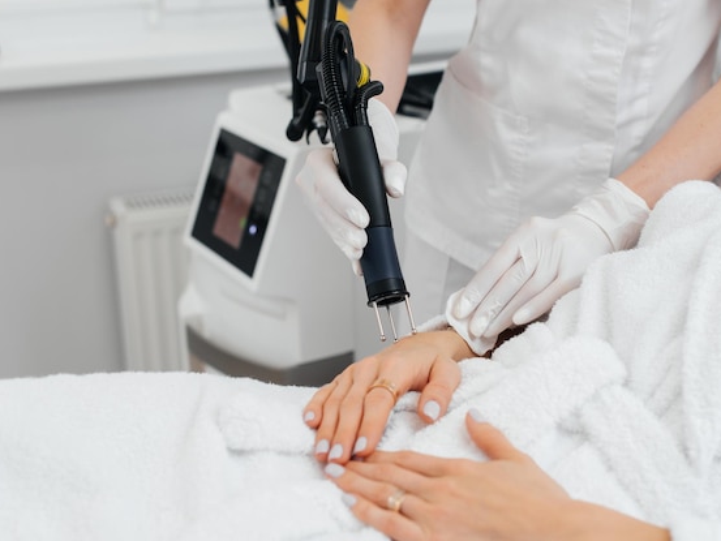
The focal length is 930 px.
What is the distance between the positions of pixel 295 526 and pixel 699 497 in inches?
12.5

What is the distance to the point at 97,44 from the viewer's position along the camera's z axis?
2.00 meters

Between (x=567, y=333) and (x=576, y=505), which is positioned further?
(x=567, y=333)

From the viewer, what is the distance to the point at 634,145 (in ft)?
4.11

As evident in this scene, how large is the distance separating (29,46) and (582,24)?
1.26m

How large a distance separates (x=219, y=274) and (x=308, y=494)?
95 cm

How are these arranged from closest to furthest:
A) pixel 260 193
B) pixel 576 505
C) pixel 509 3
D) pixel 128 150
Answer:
pixel 576 505, pixel 509 3, pixel 260 193, pixel 128 150

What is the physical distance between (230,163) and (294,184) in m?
0.21

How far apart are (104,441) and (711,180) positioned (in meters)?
0.76

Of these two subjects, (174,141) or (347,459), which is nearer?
(347,459)

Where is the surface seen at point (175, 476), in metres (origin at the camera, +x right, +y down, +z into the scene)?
(-0.16, 0.18, 0.80)

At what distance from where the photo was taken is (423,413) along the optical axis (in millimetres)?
841

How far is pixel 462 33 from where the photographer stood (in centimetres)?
209

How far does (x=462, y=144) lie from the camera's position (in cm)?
136

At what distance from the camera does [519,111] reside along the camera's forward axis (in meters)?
1.28

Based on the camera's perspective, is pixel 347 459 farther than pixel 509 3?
No

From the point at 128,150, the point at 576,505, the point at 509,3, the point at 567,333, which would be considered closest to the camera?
the point at 576,505

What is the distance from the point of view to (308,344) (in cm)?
158

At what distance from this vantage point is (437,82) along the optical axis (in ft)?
5.79

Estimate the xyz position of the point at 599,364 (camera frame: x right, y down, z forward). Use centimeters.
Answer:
(21, 8, 81)

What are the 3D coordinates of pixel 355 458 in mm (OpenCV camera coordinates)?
(-5, 167, 831)

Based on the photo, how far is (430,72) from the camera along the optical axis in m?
1.79

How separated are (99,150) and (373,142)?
1214 mm
